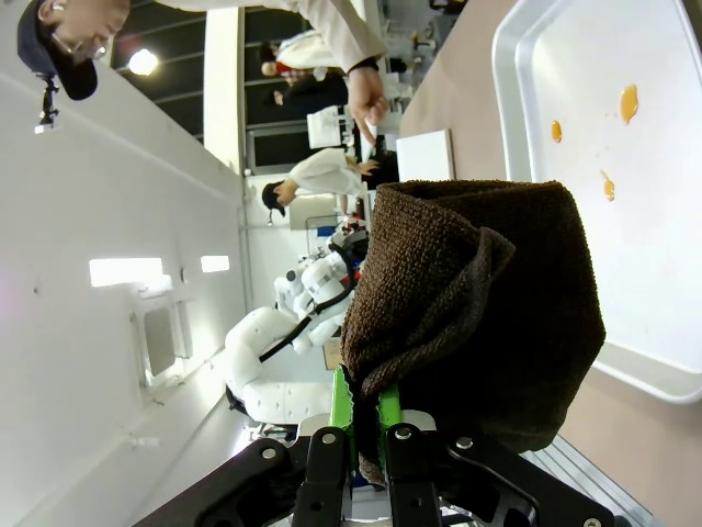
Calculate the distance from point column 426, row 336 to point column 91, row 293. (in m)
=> Approx. 2.67 m.
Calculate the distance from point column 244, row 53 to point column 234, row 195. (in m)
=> Approx. 2.48 m.
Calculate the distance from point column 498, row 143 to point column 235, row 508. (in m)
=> Approx. 0.54 m.
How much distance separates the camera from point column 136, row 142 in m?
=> Approx. 2.88 m.
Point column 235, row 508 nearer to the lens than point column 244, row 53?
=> Yes.
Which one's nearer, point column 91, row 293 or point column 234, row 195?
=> Point column 91, row 293.
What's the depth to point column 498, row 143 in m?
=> Approx. 0.51 m.
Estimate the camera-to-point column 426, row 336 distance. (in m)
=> Approx. 0.12 m.
